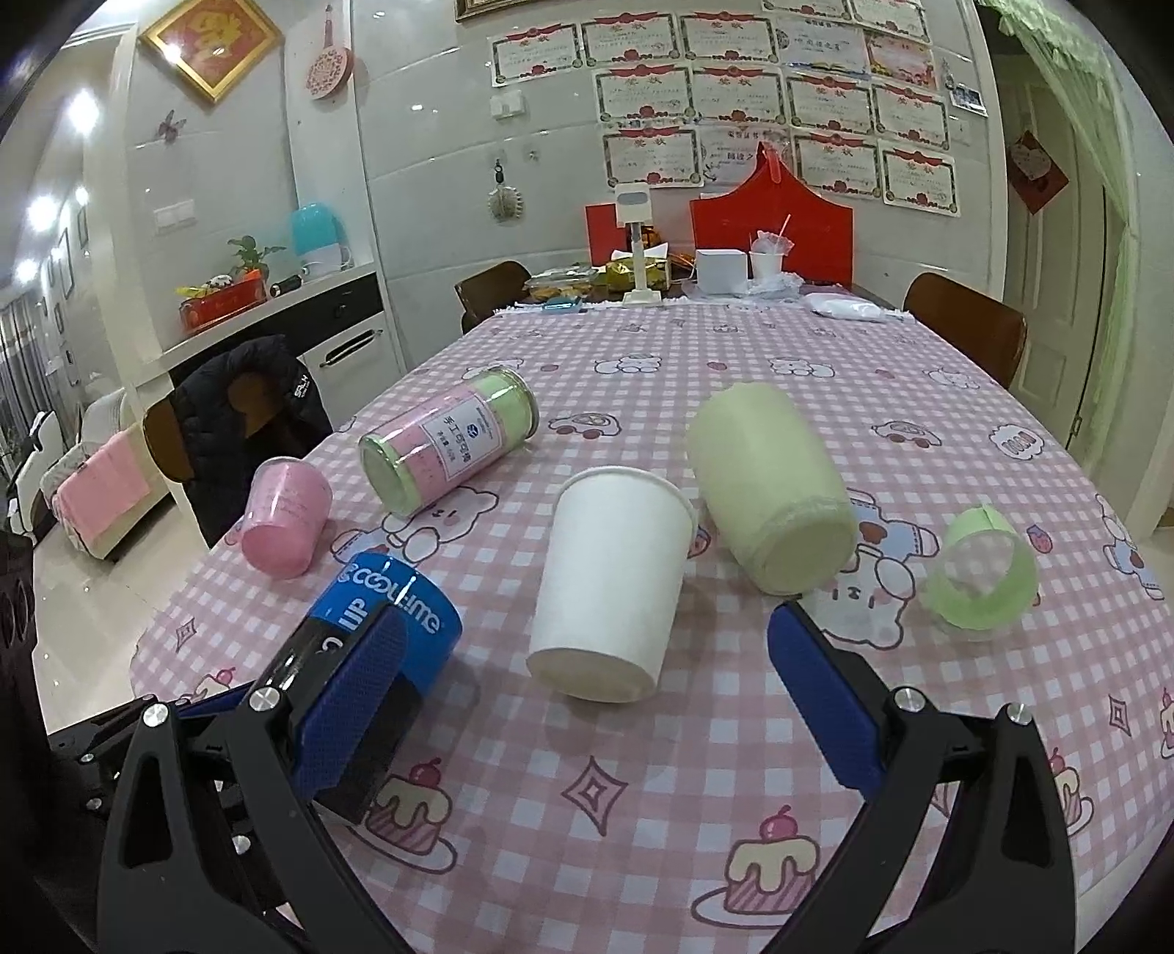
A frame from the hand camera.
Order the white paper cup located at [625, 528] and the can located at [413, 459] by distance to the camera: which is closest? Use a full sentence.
Of the white paper cup located at [625, 528] and the can located at [413, 459], the camera is closer to the white paper cup.
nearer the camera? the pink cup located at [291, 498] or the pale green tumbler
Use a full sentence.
From the camera's viewpoint, the closer of the pink cup located at [291, 498] and the pale green tumbler is the pale green tumbler.
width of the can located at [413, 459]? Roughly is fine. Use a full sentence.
The physical width of the can located at [413, 459] comes out to 6 centimeters.
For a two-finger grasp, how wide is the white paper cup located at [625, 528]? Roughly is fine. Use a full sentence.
The physical width of the white paper cup located at [625, 528] comes out to 6 centimeters.
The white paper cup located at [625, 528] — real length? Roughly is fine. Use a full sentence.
In real life, the white paper cup located at [625, 528] is about 10 centimeters long.
